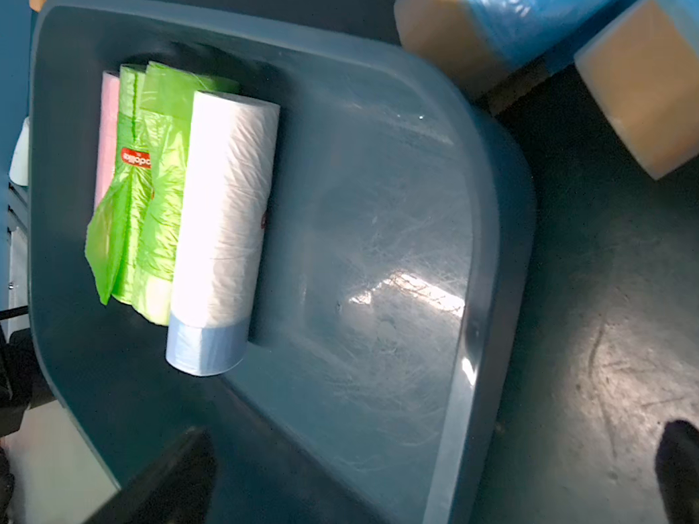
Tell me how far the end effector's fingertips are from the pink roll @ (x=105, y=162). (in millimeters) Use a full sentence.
The distance from the fingertips to the pink roll @ (x=105, y=162) is 328 mm.
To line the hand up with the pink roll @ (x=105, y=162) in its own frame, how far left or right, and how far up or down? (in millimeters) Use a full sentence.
Move the gripper 226 mm to the left and 29 mm down.
